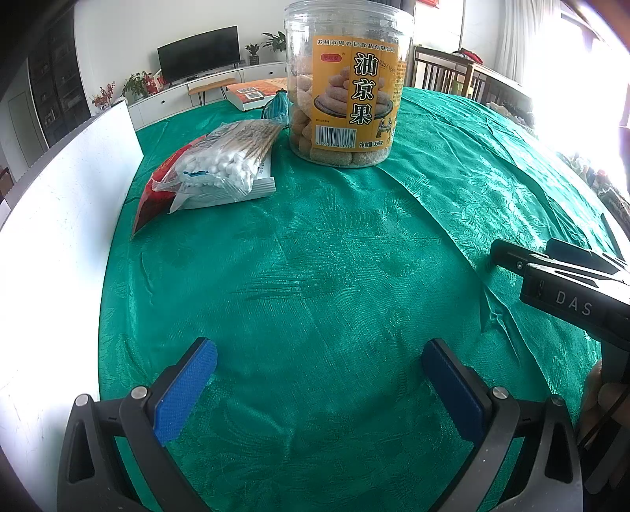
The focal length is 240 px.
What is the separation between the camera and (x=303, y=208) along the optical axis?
0.175 meters

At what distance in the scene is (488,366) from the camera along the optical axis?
10.2 centimetres

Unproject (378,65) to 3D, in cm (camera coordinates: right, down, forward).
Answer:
(4.7, -15.6, 13.3)

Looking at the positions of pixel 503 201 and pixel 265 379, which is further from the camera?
pixel 503 201

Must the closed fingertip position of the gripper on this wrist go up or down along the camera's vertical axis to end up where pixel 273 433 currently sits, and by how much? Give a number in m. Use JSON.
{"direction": "down", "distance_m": 0.039}

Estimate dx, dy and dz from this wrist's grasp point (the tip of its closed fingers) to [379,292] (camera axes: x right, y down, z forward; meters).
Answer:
(0.034, -0.021, 0.002)

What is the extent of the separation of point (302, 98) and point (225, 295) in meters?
0.174

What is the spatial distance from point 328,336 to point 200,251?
102 mm

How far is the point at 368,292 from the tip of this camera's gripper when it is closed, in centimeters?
3.6

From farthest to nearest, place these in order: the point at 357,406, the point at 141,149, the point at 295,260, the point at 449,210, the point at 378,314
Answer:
the point at 141,149, the point at 449,210, the point at 295,260, the point at 378,314, the point at 357,406

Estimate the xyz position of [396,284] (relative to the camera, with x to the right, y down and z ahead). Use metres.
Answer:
(0.045, 0.009, 0.135)

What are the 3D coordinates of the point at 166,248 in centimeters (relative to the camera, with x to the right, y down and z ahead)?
(-11.3, -1.5, 15.4)

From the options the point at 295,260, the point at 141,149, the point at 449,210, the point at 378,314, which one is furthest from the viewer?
the point at 141,149

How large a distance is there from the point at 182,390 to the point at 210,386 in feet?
0.098

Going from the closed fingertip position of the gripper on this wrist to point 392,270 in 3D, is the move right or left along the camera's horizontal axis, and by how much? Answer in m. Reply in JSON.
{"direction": "right", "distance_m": 0.045}

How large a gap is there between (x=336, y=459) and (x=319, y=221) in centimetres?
14.4

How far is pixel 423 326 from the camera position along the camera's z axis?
0.119 m

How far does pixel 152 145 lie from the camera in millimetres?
289

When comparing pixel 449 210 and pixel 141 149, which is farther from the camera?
pixel 141 149

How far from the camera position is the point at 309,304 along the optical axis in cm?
12.8

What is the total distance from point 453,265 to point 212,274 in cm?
15.6

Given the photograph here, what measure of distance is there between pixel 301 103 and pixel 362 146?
0.221 feet

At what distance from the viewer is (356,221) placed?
167 millimetres

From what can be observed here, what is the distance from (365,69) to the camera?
13.5 cm

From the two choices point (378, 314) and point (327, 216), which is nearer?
point (378, 314)

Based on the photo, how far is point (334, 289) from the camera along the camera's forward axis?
0.439 feet

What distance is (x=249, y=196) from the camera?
0.568ft
